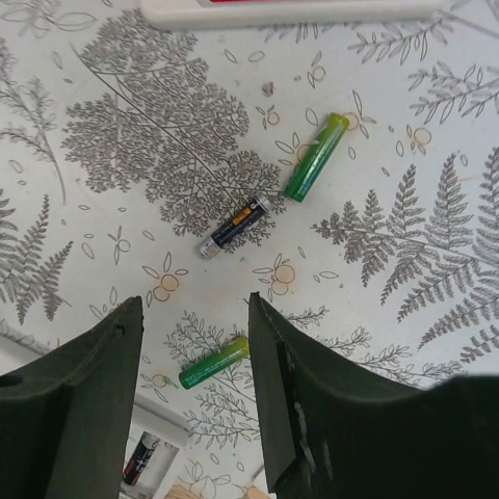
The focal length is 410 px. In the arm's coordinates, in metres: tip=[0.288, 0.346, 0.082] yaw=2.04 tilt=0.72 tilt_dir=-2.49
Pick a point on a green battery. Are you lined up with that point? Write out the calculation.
Green battery: pixel (326, 140)
Going straight down, the gripper lands at: (217, 269)
Gap right in the picture ≈ 0.051 m
Gap up in the picture ≈ 0.064 m
Picture right, in the arm's axes = (cos(yaw), sin(yaw)) = (cos(2.04), sin(2.04)) = (-0.452, 0.892)
Picture up, in the arm's axes = (-sin(yaw), cos(yaw)) = (-0.892, -0.452)
Move = gap right × picture right + gap up × picture up = 0.051 × (-0.452, 0.892) + 0.064 × (-0.892, -0.452) = (-0.080, 0.017) m
Goal = tip + move = (0.288, 0.346) + (-0.080, 0.017) = (0.208, 0.363) m
Distance to move = √((-0.080)² + 0.017²) = 0.082 m
Lined up (within 0.02 m)? 0.082 ≥ 0.02, so no
